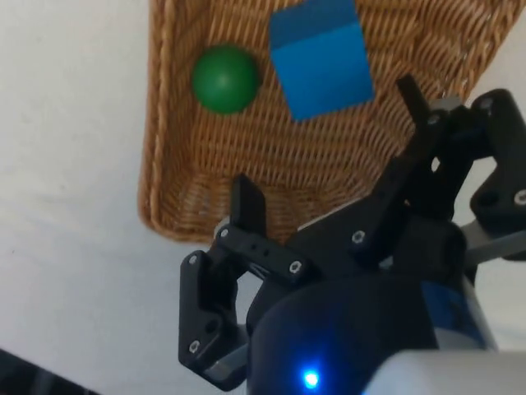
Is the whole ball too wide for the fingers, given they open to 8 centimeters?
No.

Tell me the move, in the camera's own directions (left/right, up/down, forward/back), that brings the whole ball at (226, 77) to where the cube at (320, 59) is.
Right 5.4 centimeters, up 0.2 centimeters, back 3.0 centimeters.

